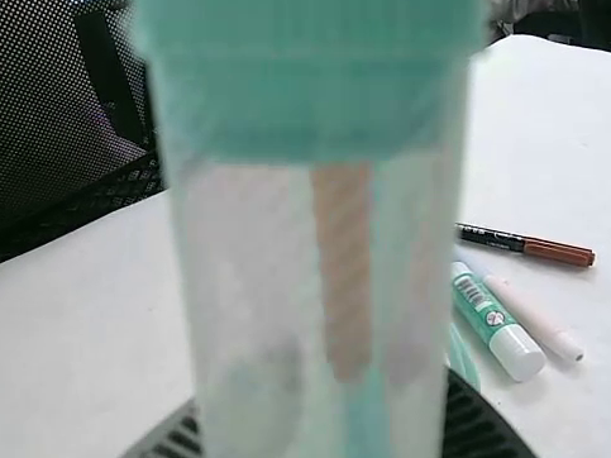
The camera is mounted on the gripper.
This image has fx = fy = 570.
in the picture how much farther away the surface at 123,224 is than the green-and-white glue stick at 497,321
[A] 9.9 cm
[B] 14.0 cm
B
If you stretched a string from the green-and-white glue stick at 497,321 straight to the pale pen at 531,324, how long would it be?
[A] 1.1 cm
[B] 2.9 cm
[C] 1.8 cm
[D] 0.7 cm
B
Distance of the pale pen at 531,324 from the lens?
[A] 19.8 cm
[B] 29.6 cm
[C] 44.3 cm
B
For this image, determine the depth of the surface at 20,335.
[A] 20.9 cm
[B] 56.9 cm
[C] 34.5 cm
C
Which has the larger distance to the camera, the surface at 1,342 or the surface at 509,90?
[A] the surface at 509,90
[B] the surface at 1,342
A
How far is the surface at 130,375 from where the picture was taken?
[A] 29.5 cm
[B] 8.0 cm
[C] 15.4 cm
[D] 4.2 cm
A
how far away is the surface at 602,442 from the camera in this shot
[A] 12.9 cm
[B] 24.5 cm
B
